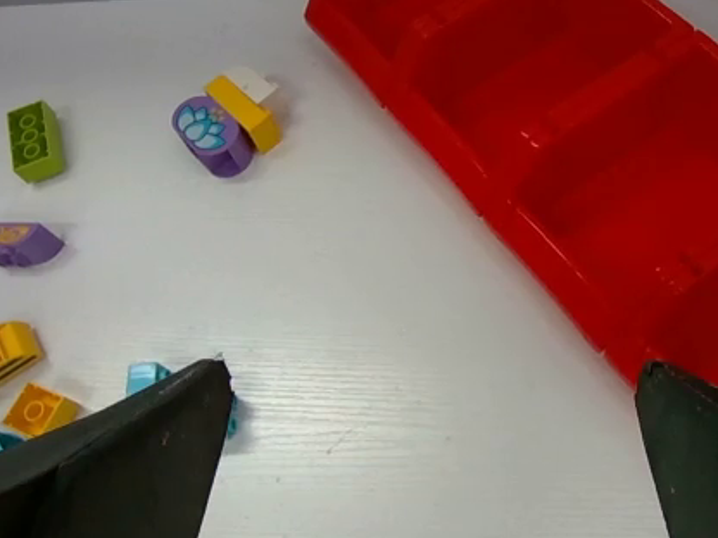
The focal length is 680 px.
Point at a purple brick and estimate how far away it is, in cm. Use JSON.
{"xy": [11, 243], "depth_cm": 48.4}
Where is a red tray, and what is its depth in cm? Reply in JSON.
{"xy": [708, 235], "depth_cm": 37.3}
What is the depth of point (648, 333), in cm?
37.9
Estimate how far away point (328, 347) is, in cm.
45.4
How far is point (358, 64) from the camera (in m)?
0.516
